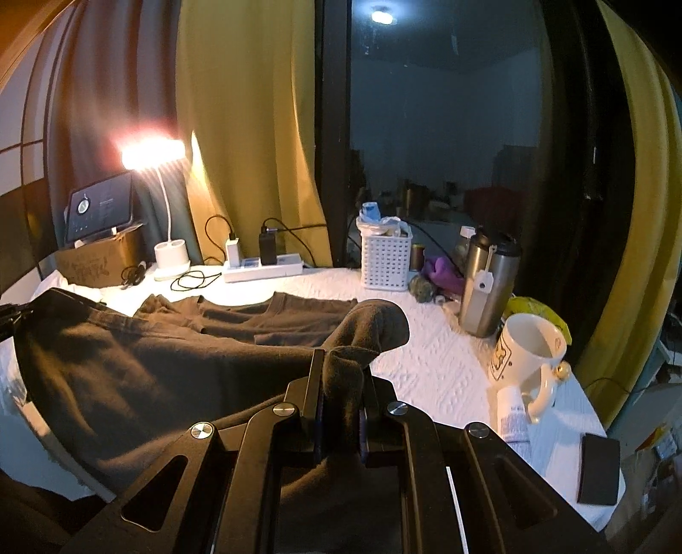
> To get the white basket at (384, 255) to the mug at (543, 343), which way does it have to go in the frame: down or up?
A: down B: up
A
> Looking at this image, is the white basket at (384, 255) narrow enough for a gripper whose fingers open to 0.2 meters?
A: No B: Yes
B
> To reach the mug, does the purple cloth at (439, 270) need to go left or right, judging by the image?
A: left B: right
B
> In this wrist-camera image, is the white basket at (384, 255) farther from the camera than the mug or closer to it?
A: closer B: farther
B
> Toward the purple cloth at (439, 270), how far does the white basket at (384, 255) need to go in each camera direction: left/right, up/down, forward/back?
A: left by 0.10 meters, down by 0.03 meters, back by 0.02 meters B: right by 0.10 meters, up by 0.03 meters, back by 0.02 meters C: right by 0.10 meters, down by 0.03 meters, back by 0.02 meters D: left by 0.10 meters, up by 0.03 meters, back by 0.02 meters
C
